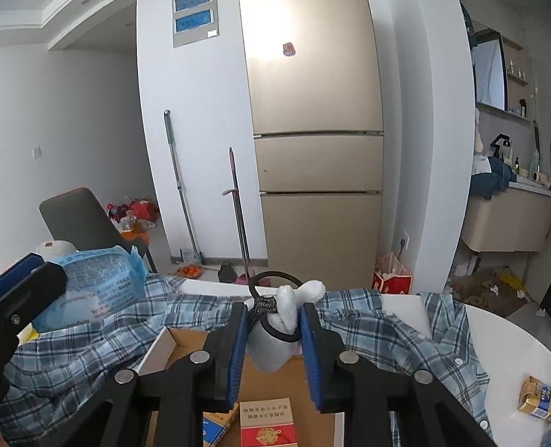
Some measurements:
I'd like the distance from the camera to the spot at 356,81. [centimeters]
81.4 cm
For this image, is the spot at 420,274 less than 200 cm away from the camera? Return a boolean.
True
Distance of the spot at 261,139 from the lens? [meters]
0.981 m
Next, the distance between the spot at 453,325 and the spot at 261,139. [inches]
35.8 in
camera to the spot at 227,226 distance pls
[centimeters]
175.0 cm
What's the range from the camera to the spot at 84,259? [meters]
0.106 m
